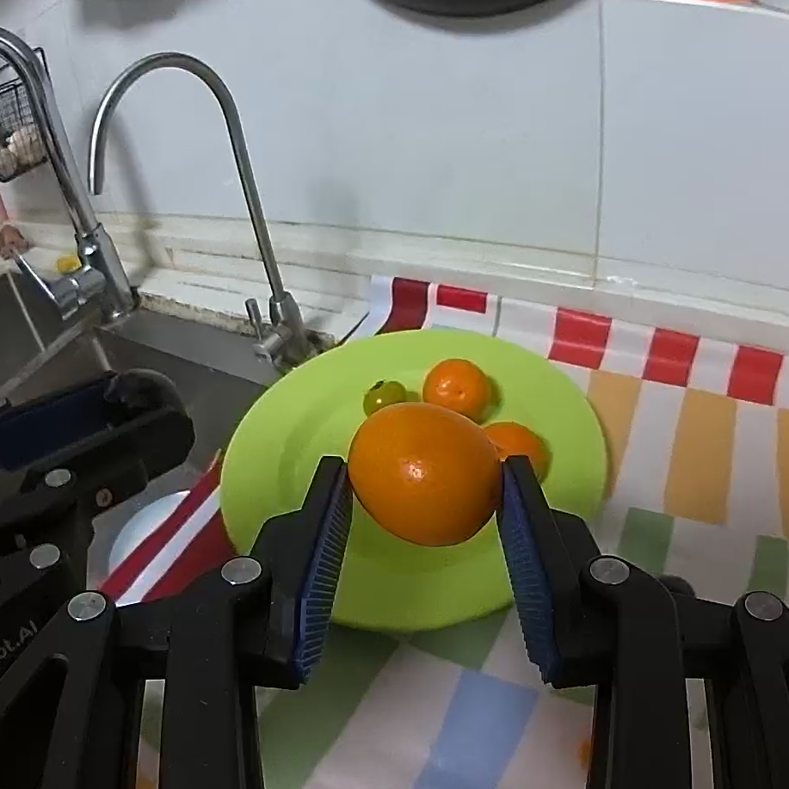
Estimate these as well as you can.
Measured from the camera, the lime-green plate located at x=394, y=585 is 23 centimeters away.
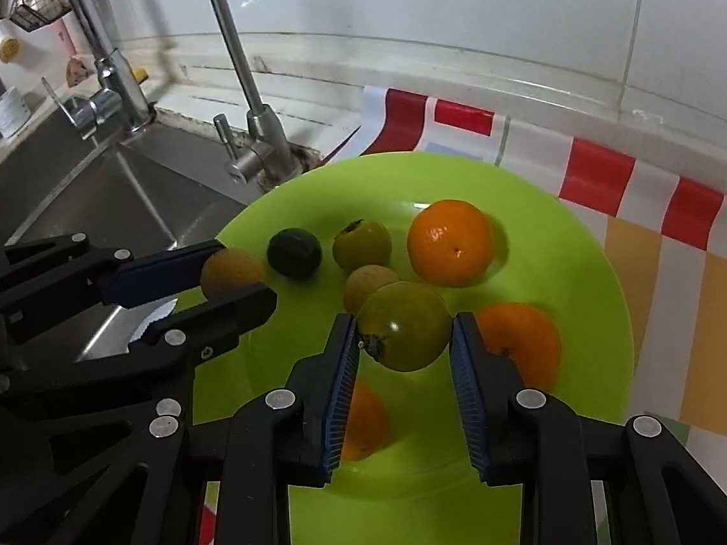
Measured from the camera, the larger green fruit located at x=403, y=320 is 11 centimeters away.
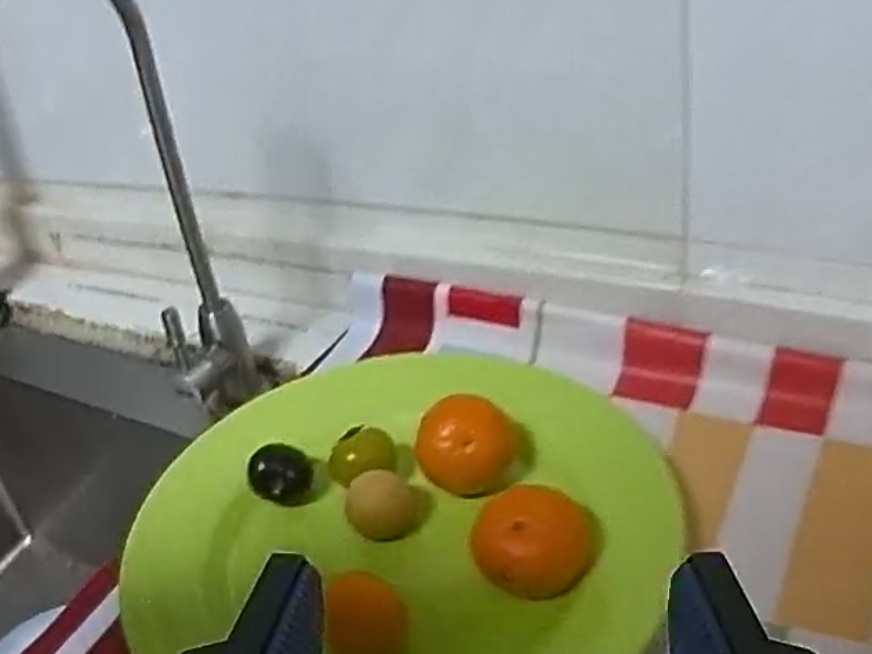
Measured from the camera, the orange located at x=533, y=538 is 29 centimeters away.
